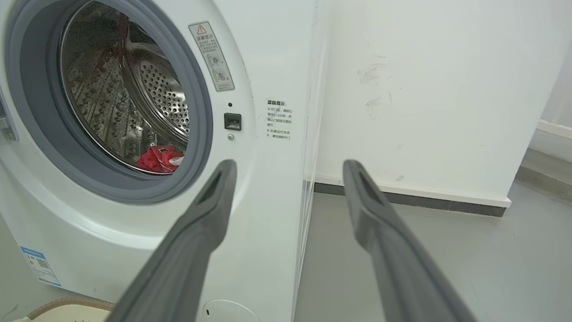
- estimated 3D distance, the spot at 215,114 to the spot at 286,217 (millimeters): 170
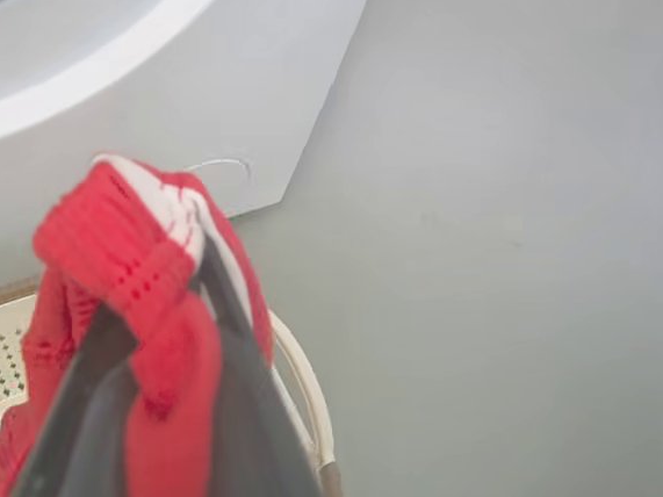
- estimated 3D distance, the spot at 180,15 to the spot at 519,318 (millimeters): 469
